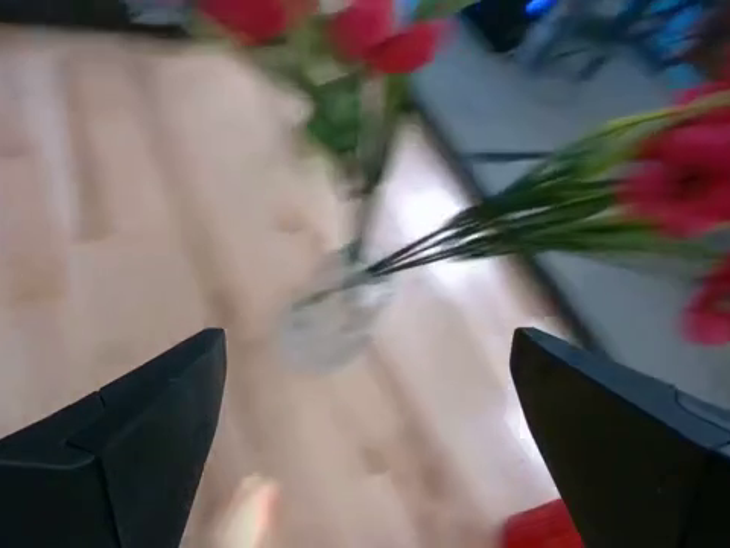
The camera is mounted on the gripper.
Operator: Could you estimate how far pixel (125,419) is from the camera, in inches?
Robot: 2.5 inches.
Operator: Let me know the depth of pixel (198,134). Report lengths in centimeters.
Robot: 49.0 centimeters.
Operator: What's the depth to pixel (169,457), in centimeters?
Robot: 7.5 centimeters.
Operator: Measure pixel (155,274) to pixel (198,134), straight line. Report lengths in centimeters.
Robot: 18.0 centimeters.
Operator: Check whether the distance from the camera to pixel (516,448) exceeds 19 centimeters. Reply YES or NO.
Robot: YES.
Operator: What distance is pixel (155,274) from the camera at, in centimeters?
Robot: 37.9 centimeters.
